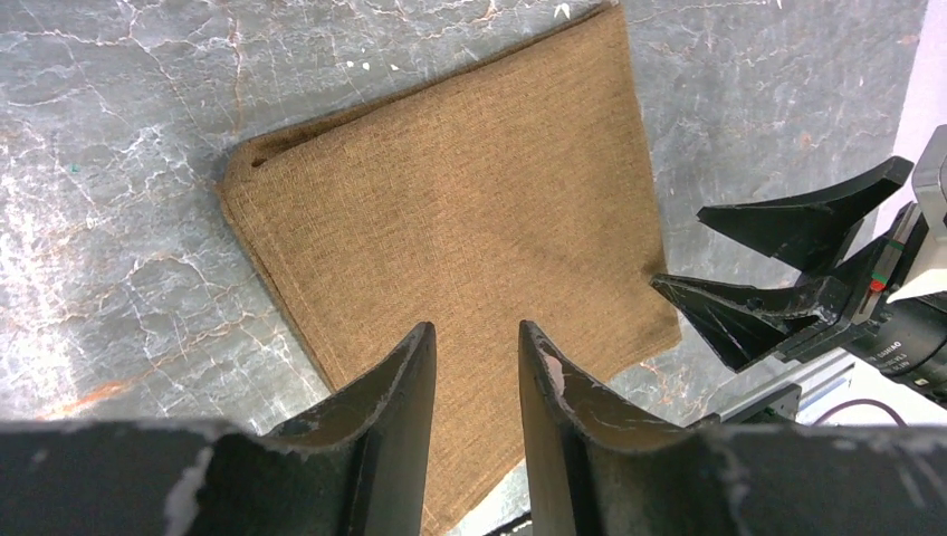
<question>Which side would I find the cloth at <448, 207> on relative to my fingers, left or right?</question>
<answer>My answer: left.</answer>
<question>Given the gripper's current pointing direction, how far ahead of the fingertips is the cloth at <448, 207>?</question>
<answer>Still 10.3 cm.</answer>
